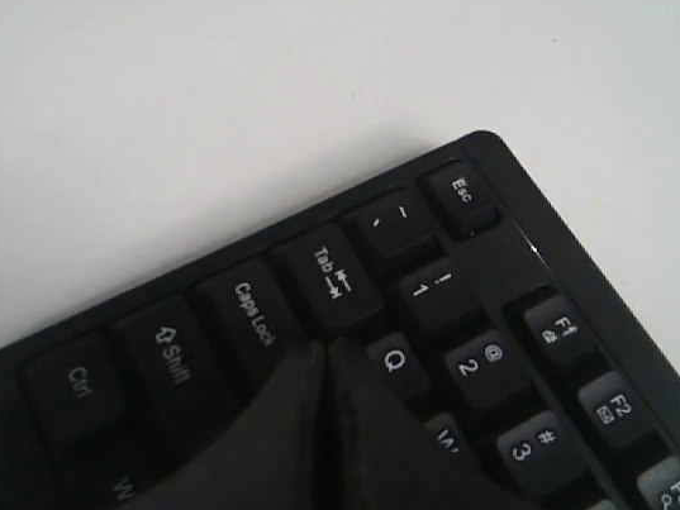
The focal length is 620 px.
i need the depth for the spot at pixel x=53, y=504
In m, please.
It's roughly 0.120 meters from the lens.

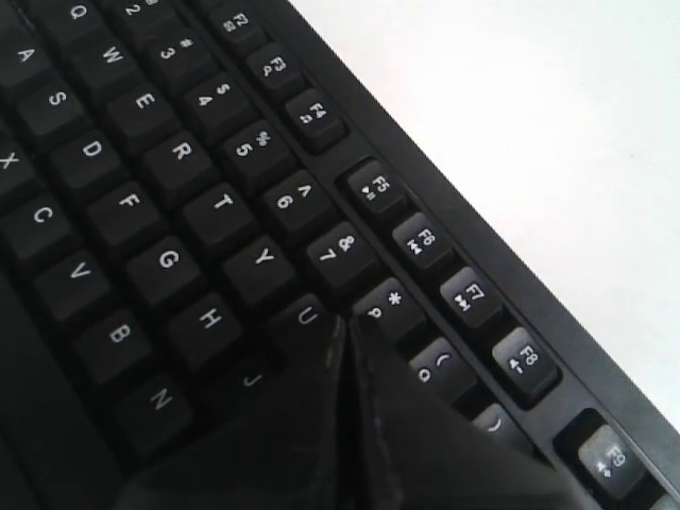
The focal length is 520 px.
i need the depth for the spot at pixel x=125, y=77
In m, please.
It's roughly 0.148 meters from the lens.

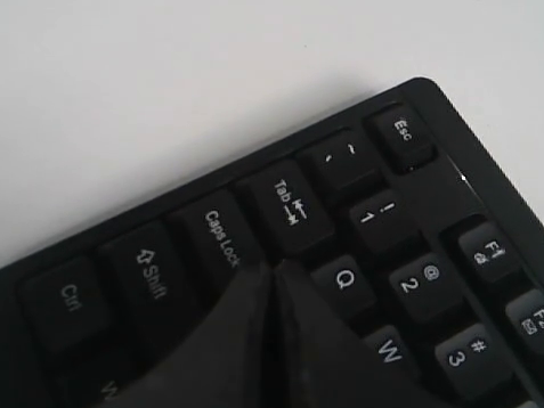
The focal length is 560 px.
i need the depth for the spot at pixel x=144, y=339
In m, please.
It's roughly 0.130 meters from the lens.

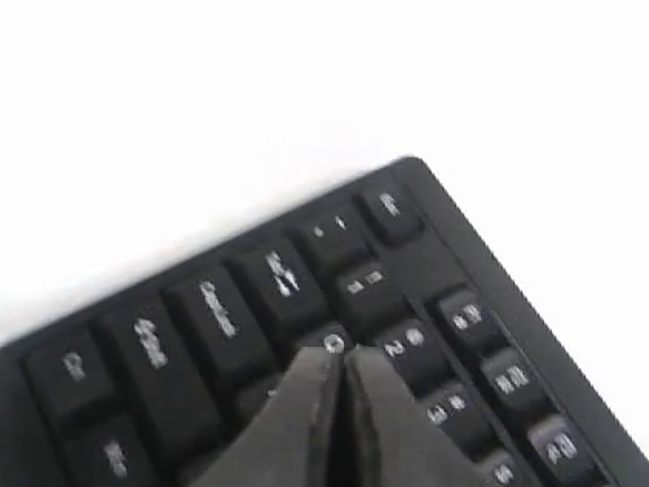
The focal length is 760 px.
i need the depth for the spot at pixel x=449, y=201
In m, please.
It's roughly 0.223 meters from the lens.

